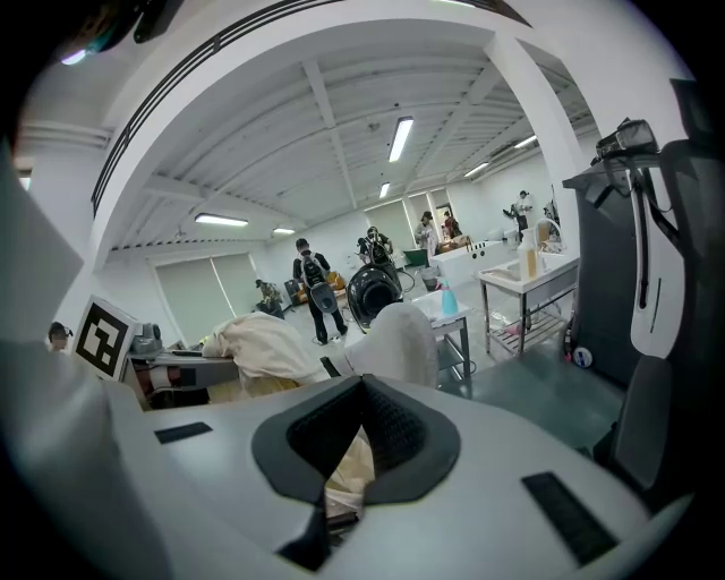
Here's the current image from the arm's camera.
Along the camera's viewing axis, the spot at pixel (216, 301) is 3.64 m out.
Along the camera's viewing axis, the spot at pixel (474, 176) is 4.47 m out.
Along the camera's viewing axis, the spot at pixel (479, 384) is 0.84 m out.
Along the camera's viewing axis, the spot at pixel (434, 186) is 4.72 m out.
